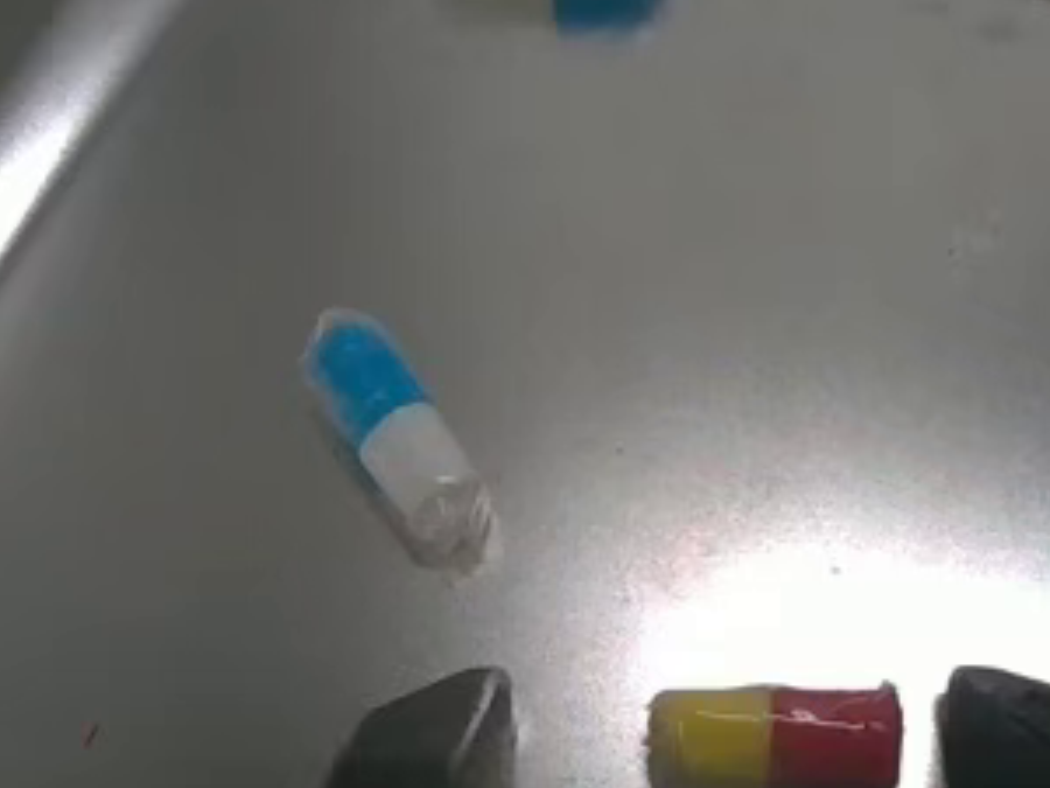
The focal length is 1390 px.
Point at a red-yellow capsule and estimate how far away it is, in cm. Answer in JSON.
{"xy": [778, 744], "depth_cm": 9.8}
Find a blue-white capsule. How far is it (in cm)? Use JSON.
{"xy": [393, 432], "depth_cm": 10.8}
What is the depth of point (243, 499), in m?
0.115
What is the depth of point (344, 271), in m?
0.123
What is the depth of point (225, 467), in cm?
11.6
